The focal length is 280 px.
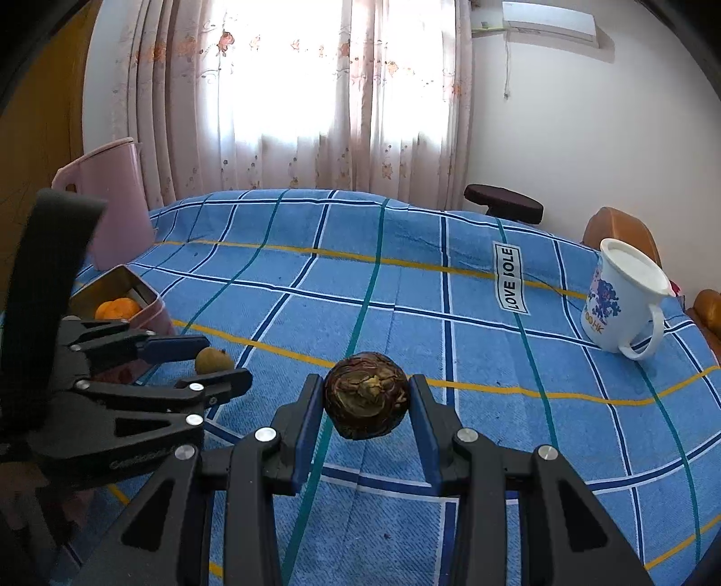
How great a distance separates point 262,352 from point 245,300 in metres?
0.079

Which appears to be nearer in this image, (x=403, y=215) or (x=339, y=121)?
(x=403, y=215)

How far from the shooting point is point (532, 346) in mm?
215

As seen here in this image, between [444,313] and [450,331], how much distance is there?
2.7 centimetres

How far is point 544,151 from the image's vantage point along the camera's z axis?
5.199 ft

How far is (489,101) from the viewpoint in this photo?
1.667 meters

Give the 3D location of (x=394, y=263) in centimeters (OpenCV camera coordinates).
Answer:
(3.5, -5.3, 31.1)

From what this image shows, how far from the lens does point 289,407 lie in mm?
92

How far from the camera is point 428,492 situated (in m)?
0.122

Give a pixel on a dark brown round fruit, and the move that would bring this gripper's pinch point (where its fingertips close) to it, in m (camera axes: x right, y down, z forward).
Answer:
(366, 396), offset (0.000, -0.003, -0.025)

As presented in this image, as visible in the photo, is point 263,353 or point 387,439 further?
point 263,353

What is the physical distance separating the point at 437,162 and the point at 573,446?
2065 mm

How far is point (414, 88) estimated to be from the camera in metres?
1.361

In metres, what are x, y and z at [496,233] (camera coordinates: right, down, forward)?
(0.163, -0.094, 0.300)

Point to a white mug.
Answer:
[624, 301]

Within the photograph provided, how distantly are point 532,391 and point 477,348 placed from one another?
60 millimetres

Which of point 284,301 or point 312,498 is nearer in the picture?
point 312,498

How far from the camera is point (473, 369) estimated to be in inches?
7.65

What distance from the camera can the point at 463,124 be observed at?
1.760 metres
